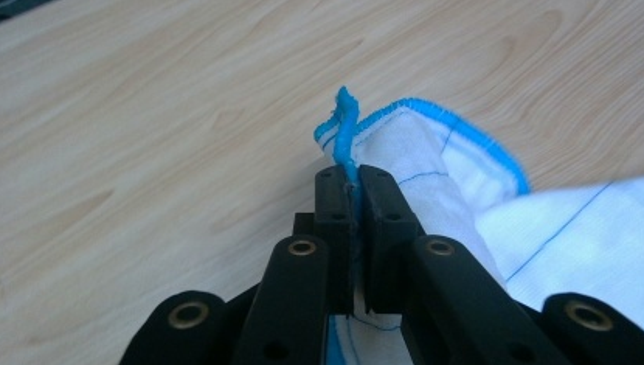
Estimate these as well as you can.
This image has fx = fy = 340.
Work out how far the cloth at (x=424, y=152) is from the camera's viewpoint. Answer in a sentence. The distance between the lens and the cloth at (x=424, y=152) is 144 millimeters.
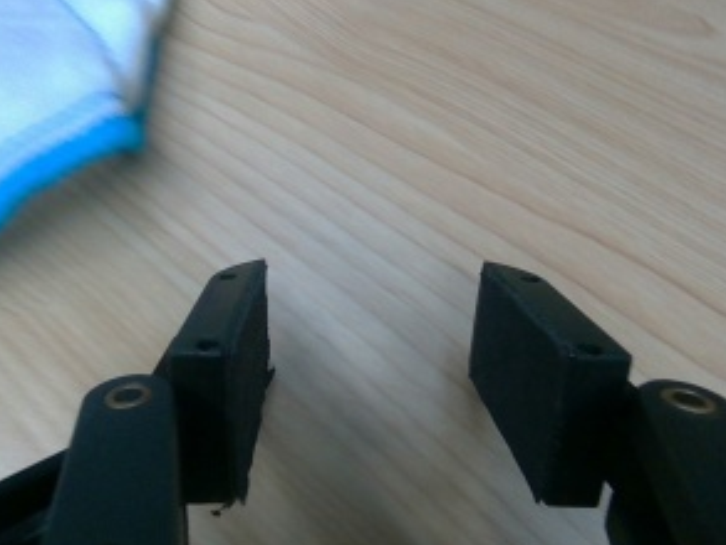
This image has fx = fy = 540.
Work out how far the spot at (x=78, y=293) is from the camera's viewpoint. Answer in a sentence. The distance between the lens and the spot at (x=78, y=293) is 115 millimeters.
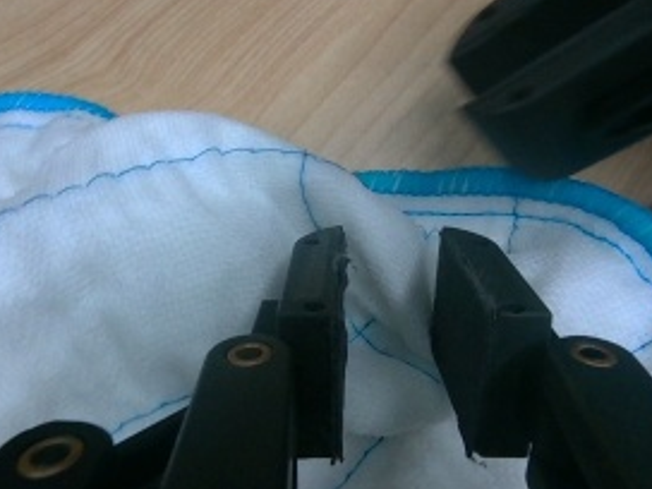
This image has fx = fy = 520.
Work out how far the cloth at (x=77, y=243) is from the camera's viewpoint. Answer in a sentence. The distance between the lens and the cloth at (x=77, y=243) is 88 millimeters.
